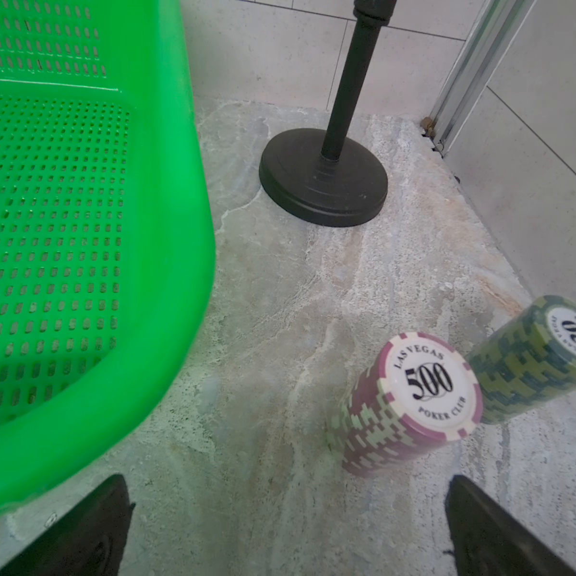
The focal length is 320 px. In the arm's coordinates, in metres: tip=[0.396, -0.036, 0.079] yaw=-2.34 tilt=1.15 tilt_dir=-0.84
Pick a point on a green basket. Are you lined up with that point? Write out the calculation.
Green basket: at (25, 257)
Spot straight below the gripper: (261, 522)
Error right in the image ≈ -0.147 m
Error up in the image ≈ 0.118 m
Image right, in the arm's axes = (cos(yaw), sin(yaw)) = (cos(-2.34), sin(-2.34)) = (-0.696, -0.718)
Image up, in the arm's axes = (-sin(yaw), cos(yaw)) = (0.718, -0.696)
Move = error right · image right + error up · image up = -0.147 · (-0.696, -0.718) + 0.118 · (0.718, -0.696) = (0.187, 0.023) m
New position = tip + move = (0.396, -0.036) + (0.187, 0.023) = (0.583, -0.013) m
Distance to move = √(0.187² + 0.023²) = 0.188 m
Lined up (within 0.02 m)? 0.188 ≥ 0.02, so no
